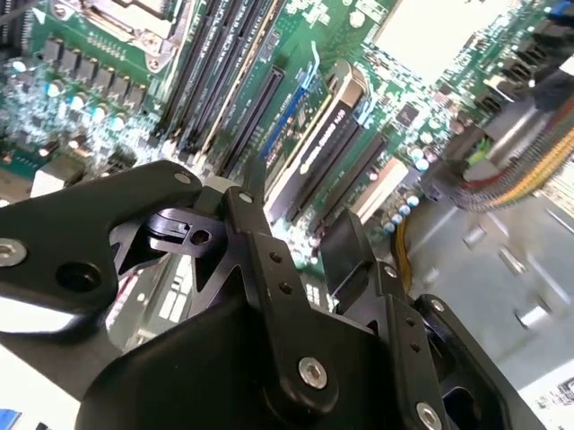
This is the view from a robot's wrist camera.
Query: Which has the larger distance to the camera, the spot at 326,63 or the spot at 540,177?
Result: It's the spot at 326,63.
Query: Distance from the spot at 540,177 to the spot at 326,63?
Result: 13.0 cm or so.
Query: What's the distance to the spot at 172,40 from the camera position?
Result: 20.7 cm or so.
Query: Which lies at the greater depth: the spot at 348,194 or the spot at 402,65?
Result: It would be the spot at 348,194.
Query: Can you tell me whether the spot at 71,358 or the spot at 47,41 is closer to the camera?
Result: It looks like the spot at 71,358 is nearer.
